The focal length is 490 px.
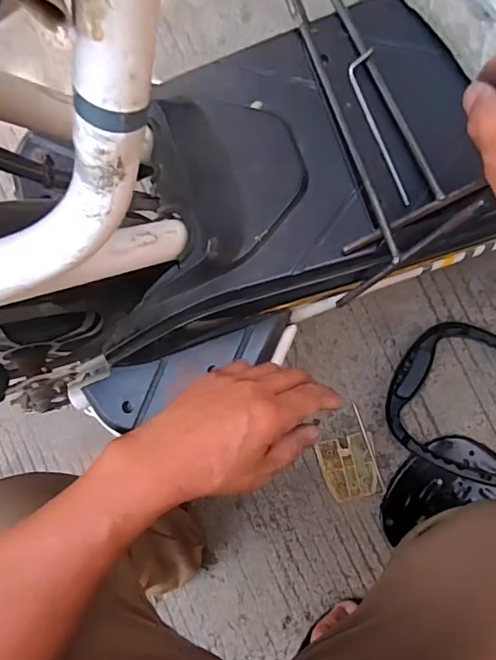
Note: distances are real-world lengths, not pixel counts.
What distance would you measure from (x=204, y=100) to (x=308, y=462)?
55.0 cm

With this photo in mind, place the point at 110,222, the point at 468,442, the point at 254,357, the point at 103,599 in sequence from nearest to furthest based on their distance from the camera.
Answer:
the point at 110,222 → the point at 103,599 → the point at 254,357 → the point at 468,442

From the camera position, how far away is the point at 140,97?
9.61 inches

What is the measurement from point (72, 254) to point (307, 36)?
334 millimetres

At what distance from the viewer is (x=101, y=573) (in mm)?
331

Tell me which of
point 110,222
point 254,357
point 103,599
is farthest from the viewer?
point 254,357

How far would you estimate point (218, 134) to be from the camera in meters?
0.476

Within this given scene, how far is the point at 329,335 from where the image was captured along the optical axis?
817 mm

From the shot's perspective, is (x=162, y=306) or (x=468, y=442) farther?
(x=468, y=442)

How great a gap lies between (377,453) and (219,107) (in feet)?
1.849

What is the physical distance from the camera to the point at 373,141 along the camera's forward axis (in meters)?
0.472

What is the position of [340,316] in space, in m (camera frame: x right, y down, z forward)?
(0.154, -0.019, 0.813)

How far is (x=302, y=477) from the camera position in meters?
0.800

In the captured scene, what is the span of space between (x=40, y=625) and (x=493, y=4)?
2.003 ft

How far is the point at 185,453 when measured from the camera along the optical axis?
13.38 inches

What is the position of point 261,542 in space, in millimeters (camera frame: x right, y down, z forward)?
(24, 363, 804)

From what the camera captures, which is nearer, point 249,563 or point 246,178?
point 246,178

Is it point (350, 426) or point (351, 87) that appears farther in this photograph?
point (350, 426)

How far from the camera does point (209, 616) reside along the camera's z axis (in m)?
0.806

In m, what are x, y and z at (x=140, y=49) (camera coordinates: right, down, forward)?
(-0.044, -0.117, 0.226)

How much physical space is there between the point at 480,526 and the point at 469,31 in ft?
1.612

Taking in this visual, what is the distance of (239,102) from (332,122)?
0.290 feet

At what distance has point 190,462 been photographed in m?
0.338
